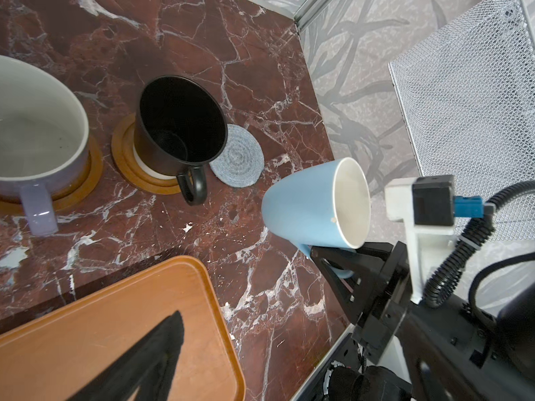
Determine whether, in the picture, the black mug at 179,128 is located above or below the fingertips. Above
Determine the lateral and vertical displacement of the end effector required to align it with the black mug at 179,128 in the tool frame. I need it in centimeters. Left: 14.7 centimeters, up: 3.1 centimeters
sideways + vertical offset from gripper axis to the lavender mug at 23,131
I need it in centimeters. Left: 26.3 centimeters, up: 4.4 centimeters
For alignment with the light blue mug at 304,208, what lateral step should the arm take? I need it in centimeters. Right: 1.5 centimeters
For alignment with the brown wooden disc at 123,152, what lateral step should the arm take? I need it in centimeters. Left: 20.1 centimeters
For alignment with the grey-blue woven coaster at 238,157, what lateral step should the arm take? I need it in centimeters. Left: 8.5 centimeters
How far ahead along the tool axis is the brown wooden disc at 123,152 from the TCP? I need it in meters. Approximately 0.212 meters
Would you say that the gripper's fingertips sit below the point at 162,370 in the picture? No
